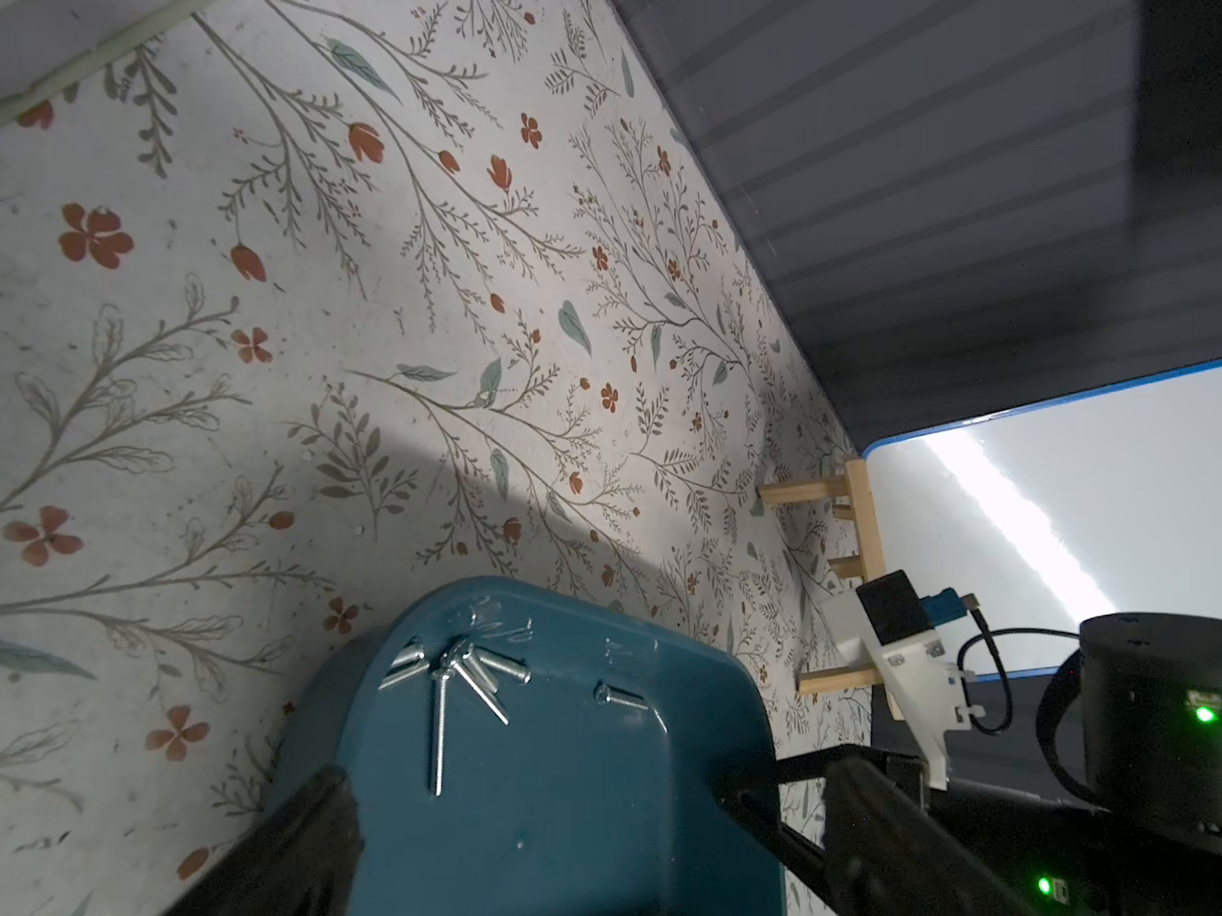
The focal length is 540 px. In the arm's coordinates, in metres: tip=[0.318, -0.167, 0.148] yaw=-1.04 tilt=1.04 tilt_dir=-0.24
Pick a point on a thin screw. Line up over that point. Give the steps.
Thin screw: pixel (486, 657)
Spot straight below the gripper: (282, 704)
Gap right in the image: about 0.072 m
Gap up in the image: about 0.009 m
Image right, in the arm's axes = (cos(yaw), sin(yaw)) = (cos(-1.04), sin(-1.04)) = (0.506, -0.862)
Image up, in the arm's axes = (-sin(yaw), cos(yaw)) = (0.862, 0.506)
Move = gap right * image right + gap up * image up = 0.072 * (0.506, -0.862) + 0.009 * (0.862, 0.506) = (0.044, -0.058) m
Goal = tip + move = (0.318, -0.167) + (0.044, -0.058) = (0.362, -0.225) m
Distance to move = sqrt(0.044^2 + (-0.058)^2) = 0.073 m
Lined up before the move (within 0.02 m)? 0.073 >= 0.02, so no
